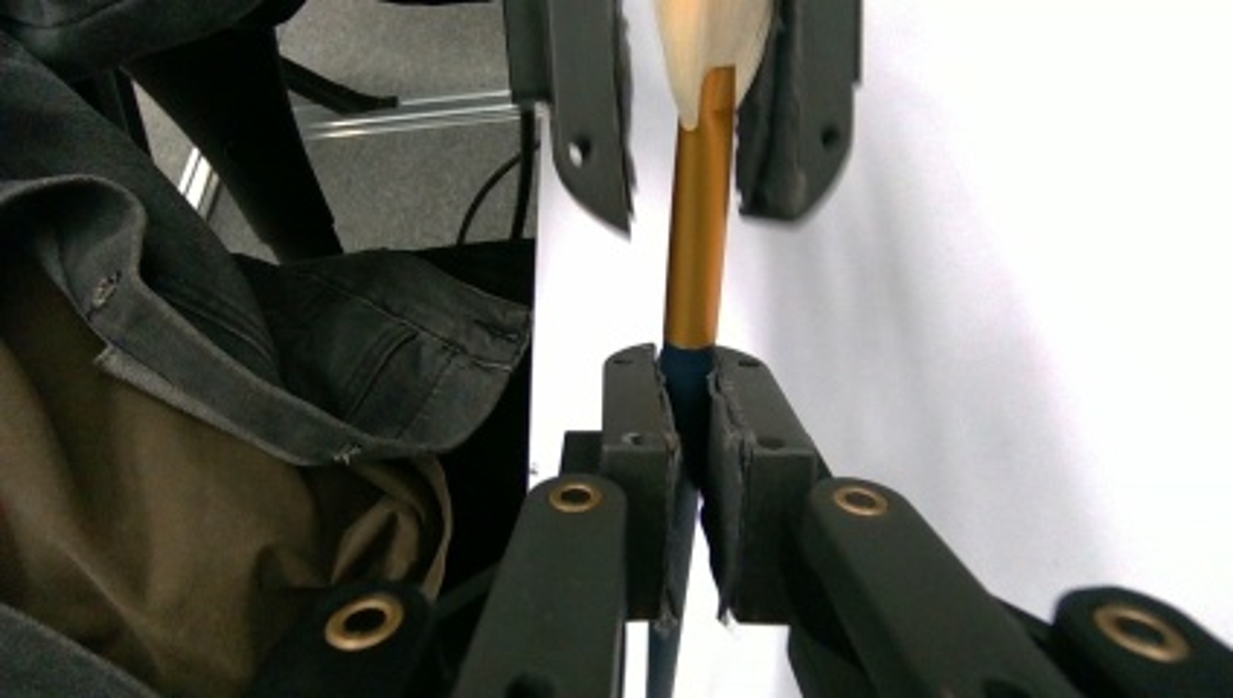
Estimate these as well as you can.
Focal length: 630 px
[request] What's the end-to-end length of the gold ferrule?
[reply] It measures roughly 0.04 meters.
